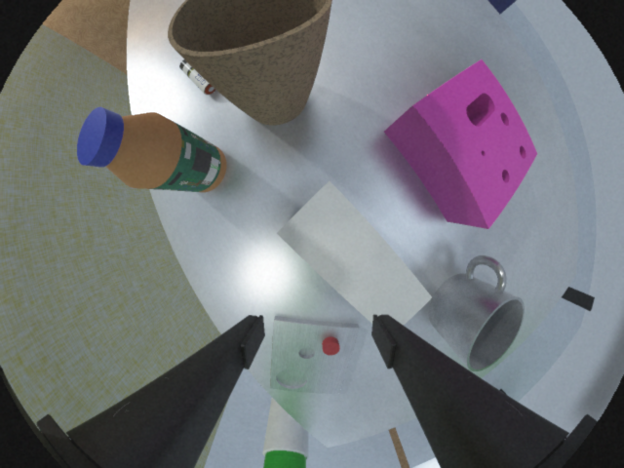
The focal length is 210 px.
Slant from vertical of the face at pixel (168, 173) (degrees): 0
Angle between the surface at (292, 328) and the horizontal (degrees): 1
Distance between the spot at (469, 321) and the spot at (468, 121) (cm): 17.7
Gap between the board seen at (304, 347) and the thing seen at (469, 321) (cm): 9.1
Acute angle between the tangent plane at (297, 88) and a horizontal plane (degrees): 85
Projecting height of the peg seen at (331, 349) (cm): 1.0
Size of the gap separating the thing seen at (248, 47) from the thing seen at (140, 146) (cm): 3.4
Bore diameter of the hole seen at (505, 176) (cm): 1.3
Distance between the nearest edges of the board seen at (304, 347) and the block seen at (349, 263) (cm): 2.5
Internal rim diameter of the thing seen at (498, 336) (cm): 8.1
